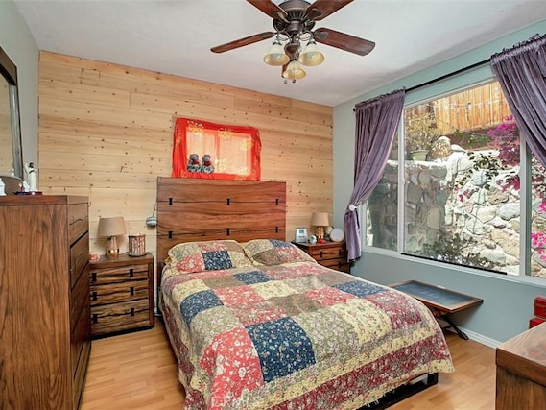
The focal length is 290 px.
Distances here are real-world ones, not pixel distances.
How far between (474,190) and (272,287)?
221 centimetres

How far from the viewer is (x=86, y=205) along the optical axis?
91.2 inches

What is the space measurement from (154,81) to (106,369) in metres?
2.85

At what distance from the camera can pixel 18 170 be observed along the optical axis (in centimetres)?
205

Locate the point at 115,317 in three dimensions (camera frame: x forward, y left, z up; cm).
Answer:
(274, 149, -106)

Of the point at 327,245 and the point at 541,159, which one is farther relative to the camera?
the point at 327,245

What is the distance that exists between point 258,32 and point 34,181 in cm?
202

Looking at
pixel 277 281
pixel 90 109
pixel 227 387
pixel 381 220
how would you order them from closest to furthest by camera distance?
pixel 227 387 < pixel 277 281 < pixel 90 109 < pixel 381 220

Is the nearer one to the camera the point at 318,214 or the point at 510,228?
the point at 510,228

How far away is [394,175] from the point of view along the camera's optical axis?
12.0ft

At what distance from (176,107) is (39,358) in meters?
2.72

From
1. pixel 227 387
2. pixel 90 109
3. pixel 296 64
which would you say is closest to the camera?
pixel 227 387

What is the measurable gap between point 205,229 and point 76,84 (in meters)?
1.99

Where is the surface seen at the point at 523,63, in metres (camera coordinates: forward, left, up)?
(2.35, -2.00, 1.13)

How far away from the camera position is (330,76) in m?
3.39

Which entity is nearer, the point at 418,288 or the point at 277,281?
the point at 277,281

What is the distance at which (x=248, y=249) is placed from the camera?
337 centimetres

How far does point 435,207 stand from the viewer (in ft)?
10.6

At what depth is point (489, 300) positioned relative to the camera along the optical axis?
2.67 m

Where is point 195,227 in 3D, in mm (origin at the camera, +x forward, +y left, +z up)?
(3396, 910, -258)

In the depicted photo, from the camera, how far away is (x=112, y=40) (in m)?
2.61

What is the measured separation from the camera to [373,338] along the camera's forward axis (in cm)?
177

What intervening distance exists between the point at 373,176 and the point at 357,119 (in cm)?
86
